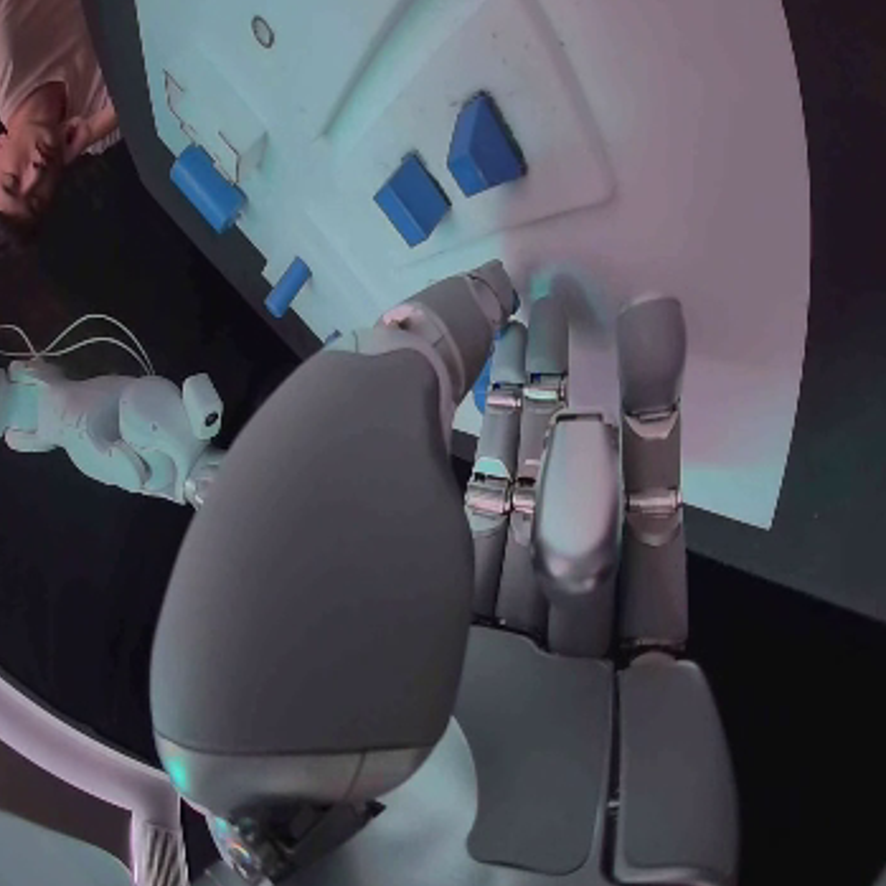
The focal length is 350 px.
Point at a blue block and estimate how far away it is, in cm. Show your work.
Location: (486, 156)
Edge pixels: (460, 112), (495, 183)
Size in pixels = sqrt((495 - 460)**2 + (183 - 112)**2) = 79 px
Actual size ~ 1.9 cm
Depth = focal length * actual size / size in pixels = 350 * 1.9 / 79 = 8.4 cm
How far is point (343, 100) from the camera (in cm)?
10.7
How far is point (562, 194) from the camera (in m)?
0.090
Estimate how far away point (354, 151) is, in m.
0.122
